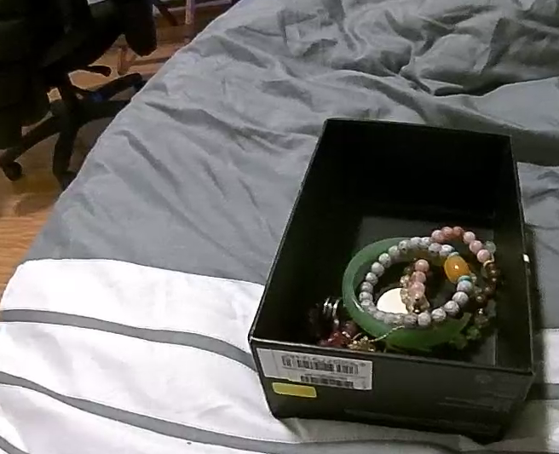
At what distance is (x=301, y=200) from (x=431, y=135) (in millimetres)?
102

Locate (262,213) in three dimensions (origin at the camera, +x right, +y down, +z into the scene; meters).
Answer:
(-0.012, -0.010, 0.365)

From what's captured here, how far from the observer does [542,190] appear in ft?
1.097

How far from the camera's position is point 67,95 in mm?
1574

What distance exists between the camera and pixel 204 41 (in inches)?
20.25

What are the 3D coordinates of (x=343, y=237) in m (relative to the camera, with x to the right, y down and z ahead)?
(0.041, 0.006, 0.339)

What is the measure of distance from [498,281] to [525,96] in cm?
20.5

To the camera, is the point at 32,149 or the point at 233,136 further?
the point at 32,149

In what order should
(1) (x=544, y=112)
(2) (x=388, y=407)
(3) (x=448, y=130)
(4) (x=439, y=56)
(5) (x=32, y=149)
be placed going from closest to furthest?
1. (2) (x=388, y=407)
2. (3) (x=448, y=130)
3. (1) (x=544, y=112)
4. (4) (x=439, y=56)
5. (5) (x=32, y=149)

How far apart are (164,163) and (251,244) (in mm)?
128

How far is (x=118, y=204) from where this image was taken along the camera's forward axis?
0.397m

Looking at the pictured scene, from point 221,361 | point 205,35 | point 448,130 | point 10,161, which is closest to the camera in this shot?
point 221,361

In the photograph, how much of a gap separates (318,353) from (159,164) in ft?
0.877

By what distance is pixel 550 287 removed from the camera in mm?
276

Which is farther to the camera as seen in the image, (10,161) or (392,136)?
(10,161)

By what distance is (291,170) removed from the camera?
1.290ft

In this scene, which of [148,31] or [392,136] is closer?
[392,136]

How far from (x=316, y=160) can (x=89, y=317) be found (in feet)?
0.567

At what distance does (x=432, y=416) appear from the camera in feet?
0.711

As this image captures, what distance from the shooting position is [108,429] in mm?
261

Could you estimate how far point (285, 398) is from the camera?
235mm

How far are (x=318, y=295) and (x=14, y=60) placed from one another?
1.224 meters

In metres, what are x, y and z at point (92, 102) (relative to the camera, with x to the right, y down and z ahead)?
(-0.610, -0.422, 1.614)
